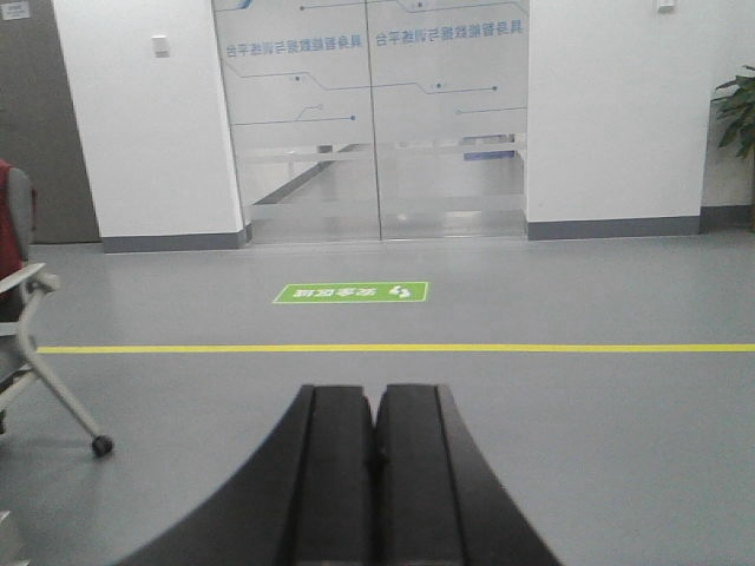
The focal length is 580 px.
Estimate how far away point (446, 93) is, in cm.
330.1
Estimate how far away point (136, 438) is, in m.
1.735
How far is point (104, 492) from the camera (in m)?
1.514
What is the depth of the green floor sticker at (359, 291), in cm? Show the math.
Physical size ≈ 71.2 cm
Edges: (280, 293), (427, 291)
Size in pixels = √((427 - 280)² + (293 - 291)²) = 147 px
Distance = focal length · physical size / size in pixels = 580 · 71.2 / 147 = 280.9 cm
